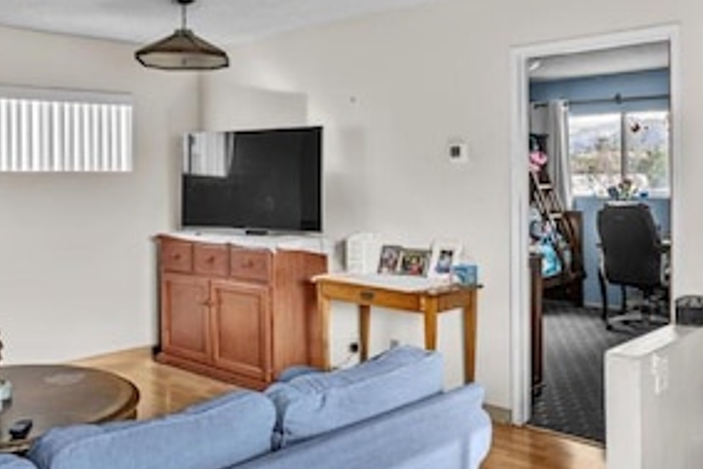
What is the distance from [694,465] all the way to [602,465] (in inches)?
17.4

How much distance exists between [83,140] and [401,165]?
231 cm

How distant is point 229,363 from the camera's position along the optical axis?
5016mm

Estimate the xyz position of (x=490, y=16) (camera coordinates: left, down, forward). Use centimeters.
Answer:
(-75, -122, 420)

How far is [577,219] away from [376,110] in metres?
4.04

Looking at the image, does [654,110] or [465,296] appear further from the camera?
[654,110]

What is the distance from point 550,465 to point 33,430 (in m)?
2.36

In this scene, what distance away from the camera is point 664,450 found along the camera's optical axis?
312cm

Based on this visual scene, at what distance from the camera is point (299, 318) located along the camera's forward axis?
191 inches

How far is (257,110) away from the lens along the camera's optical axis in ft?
17.9

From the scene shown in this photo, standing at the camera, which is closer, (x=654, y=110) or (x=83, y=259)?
(x=83, y=259)

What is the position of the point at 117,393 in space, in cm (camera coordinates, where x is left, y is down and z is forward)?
(95, 64, 298)

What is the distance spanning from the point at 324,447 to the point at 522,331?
2553mm

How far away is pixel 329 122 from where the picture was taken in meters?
5.03

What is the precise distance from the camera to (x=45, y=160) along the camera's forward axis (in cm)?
495

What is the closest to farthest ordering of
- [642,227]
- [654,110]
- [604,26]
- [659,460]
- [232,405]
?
[232,405]
[659,460]
[604,26]
[642,227]
[654,110]

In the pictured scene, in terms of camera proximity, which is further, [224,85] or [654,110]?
[654,110]

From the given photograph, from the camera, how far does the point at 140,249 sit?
221 inches

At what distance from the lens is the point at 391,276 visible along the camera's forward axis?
4.44 meters

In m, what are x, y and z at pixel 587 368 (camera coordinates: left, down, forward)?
(-1.59, 0.90, 5.56)

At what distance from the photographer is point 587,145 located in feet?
27.3

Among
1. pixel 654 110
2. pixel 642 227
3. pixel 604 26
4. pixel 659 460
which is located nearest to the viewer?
pixel 659 460

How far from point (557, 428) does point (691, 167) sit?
61.2 inches
